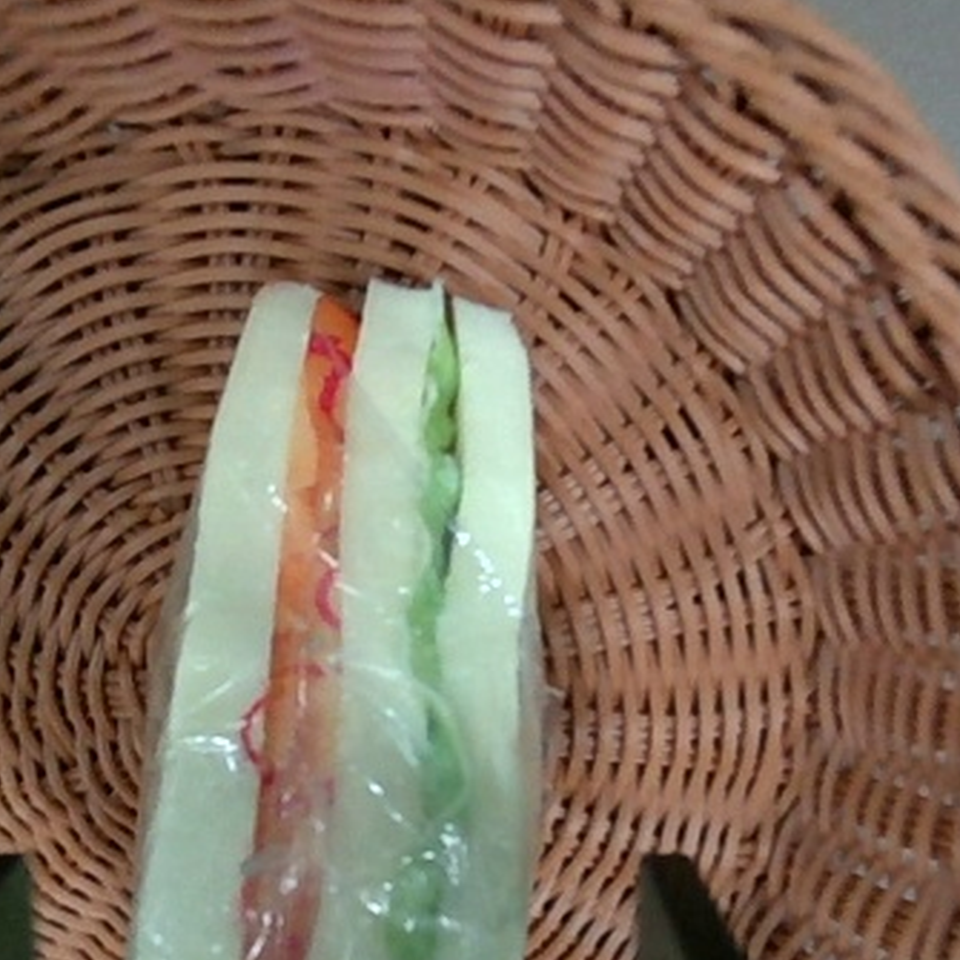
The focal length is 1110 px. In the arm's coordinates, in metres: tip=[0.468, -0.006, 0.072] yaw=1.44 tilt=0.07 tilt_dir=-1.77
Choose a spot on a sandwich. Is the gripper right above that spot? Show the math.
Sandwich: at (353, 792)
Where the gripper would land: (361, 903)
Error right in the image ≈ 0.001 m
Error up in the image ≈ 0.022 m
Image right, in the arm's axes = (cos(yaw), sin(yaw)) = (cos(1.44), sin(1.44)) = (0.130, 0.991)
Image up, in the arm's axes = (-sin(yaw), cos(yaw)) = (-0.991, 0.130)
Move = error right × image right + error up × image up = 0.001 × (0.130, 0.991) + 0.022 × (-0.991, 0.130) = (-0.022, 0.004) m
Goal = tip + move = (0.468, -0.006) + (-0.022, 0.004) = (0.446, -0.002) m
Distance to move = √((-0.022)² + 0.004²) = 0.022 m
Lined up (within 0.02 m)? 0.022 ≥ 0.02, so no
